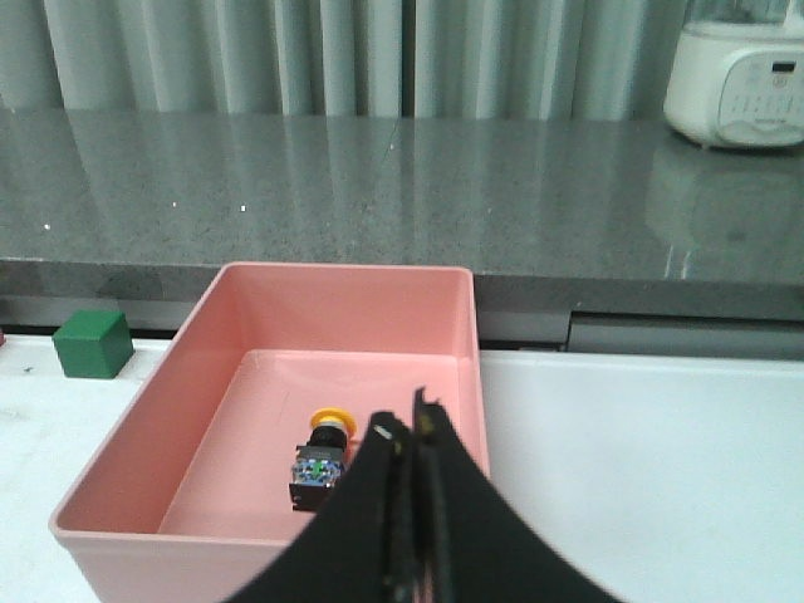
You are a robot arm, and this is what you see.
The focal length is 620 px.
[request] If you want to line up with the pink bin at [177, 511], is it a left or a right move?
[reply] left
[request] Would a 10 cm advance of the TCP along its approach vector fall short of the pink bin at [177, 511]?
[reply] Yes
